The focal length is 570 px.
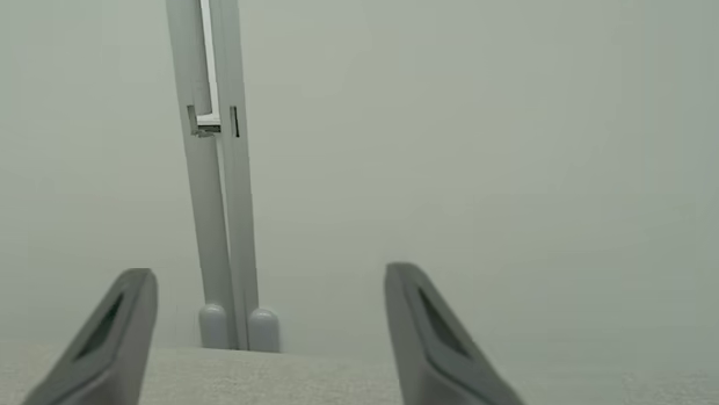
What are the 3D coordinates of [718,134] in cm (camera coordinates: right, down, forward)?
(36.0, -6.8, 65.7)

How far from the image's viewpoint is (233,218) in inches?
27.18

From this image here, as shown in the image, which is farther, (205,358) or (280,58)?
(280,58)

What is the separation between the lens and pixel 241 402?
0.360 m

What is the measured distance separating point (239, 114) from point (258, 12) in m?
0.111

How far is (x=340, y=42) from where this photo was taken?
2.054ft

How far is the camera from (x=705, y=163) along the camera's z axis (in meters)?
0.668

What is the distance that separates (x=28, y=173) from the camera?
26.64 inches

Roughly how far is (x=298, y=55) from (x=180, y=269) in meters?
0.312

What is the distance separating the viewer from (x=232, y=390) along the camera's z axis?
37.0 cm

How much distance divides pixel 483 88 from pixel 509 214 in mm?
144

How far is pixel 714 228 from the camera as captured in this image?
2.264 feet

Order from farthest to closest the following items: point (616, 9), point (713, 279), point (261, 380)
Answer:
1. point (713, 279)
2. point (616, 9)
3. point (261, 380)

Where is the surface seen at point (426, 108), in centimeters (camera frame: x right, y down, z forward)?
(6.8, -10.0, 64.8)

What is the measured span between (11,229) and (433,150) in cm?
55.4

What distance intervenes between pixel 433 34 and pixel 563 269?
307 millimetres

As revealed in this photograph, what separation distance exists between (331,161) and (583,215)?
28.3 centimetres

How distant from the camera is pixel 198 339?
0.755 metres

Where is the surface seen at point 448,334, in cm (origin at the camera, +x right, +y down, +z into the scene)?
(1.4, 2.1, 9.4)

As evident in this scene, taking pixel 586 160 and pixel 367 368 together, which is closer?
pixel 367 368

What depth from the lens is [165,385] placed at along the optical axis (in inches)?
14.58

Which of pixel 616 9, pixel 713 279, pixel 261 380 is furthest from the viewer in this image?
pixel 713 279
